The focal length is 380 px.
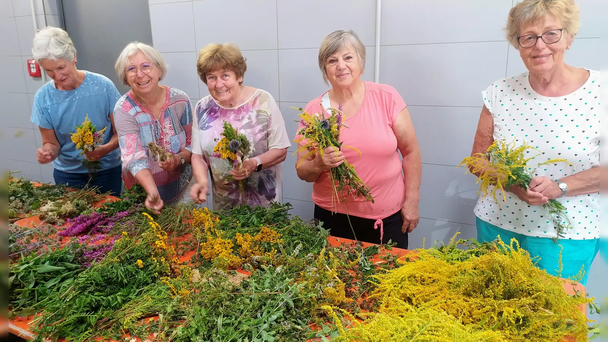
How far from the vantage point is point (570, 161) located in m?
1.80

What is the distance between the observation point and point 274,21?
10.4 feet

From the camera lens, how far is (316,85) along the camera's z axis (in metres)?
3.12

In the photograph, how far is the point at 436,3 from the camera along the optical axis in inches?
103

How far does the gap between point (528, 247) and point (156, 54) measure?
2.47 m

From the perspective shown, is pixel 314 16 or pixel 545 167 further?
pixel 314 16

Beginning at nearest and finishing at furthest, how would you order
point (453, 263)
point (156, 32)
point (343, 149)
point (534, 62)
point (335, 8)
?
point (453, 263) → point (534, 62) → point (343, 149) → point (335, 8) → point (156, 32)

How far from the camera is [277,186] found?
8.39 ft

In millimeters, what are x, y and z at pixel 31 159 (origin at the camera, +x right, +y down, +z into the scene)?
(-3283, -140, 4641)

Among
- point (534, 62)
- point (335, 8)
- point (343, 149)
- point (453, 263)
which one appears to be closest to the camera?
point (453, 263)

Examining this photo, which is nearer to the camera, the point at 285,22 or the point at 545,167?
the point at 545,167

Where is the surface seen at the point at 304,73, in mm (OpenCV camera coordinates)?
(5, -801, 3148)

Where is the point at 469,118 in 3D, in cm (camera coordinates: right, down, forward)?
(115, -37, 268)

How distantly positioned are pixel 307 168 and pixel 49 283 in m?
1.29

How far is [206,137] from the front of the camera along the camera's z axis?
241cm

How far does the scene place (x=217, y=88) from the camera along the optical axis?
2.31 m

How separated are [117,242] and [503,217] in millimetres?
1894

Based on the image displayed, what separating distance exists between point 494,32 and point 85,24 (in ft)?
13.7

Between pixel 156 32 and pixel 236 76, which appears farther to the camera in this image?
pixel 156 32

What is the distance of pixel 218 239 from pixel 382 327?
2.88ft

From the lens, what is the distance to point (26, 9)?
4238 millimetres

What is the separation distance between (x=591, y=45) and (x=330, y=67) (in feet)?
5.24

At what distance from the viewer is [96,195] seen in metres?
2.71
